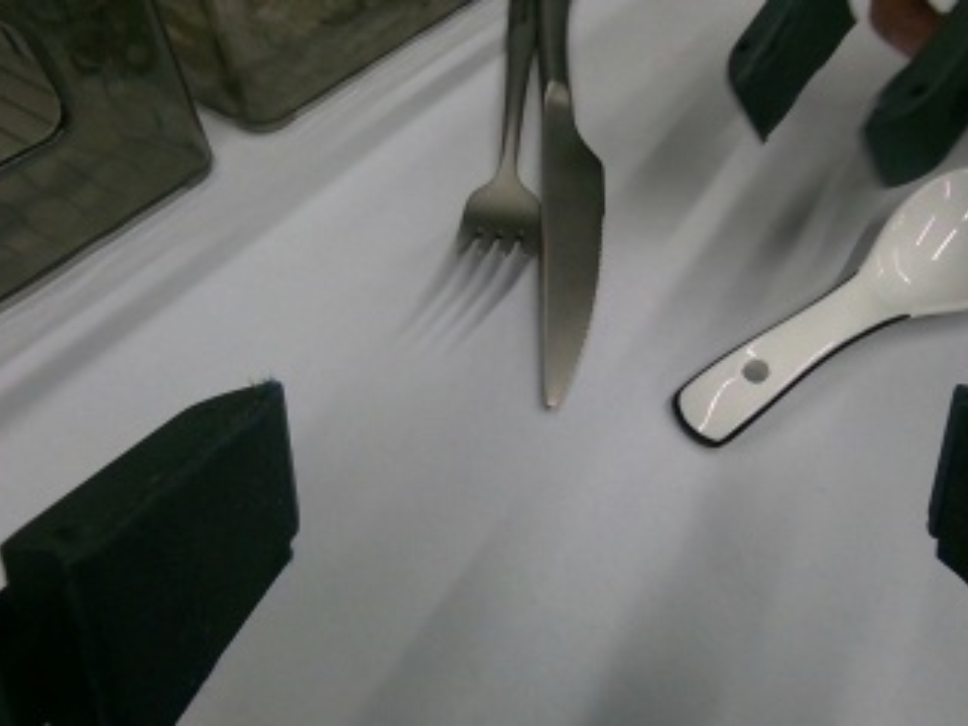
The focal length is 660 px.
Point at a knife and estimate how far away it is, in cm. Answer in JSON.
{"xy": [573, 189], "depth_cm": 20.1}
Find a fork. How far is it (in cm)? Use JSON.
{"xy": [503, 207], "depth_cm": 19.5}
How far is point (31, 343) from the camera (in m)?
0.16
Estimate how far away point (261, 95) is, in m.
0.20
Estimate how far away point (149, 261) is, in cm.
17.6
